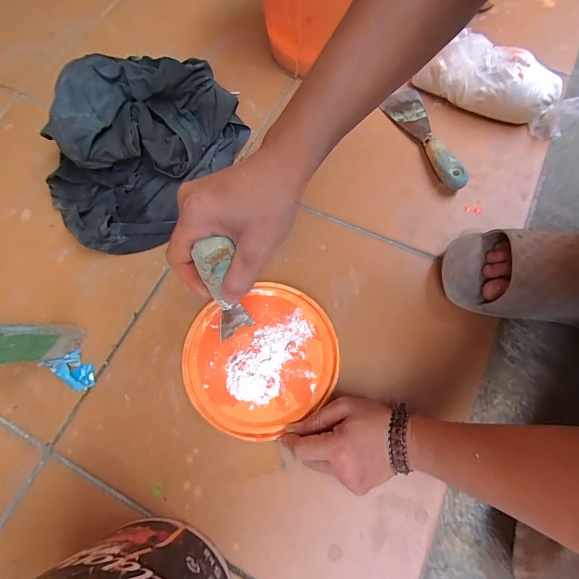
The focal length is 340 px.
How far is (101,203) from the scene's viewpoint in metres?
0.468

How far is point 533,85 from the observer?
475 millimetres

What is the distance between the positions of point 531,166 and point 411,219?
0.674 feet

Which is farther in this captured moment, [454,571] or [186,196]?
[454,571]

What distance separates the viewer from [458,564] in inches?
13.18

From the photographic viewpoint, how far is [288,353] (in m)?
0.399

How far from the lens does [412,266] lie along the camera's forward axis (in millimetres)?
436

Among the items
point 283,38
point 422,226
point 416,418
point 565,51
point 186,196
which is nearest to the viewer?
point 186,196

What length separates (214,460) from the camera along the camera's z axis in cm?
36.8

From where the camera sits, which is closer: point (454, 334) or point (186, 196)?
point (186, 196)

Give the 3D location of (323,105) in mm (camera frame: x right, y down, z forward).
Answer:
(24, -127, 237)

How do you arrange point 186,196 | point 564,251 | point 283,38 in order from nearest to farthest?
point 186,196 → point 564,251 → point 283,38

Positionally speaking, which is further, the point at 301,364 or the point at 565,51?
the point at 565,51

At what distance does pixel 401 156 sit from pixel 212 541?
20.55 inches

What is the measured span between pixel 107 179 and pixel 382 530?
540 millimetres

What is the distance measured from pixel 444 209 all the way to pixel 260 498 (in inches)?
16.56

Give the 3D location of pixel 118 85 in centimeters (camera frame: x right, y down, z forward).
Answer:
(-22.8, -27.2, 45.7)

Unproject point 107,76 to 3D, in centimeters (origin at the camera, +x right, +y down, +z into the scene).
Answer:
(-24.1, -28.2, 45.4)

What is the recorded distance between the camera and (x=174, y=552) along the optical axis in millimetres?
290

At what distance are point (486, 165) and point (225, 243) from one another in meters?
0.442

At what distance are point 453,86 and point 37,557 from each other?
77.0 cm

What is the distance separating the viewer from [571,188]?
485 millimetres

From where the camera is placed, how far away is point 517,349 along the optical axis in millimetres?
405
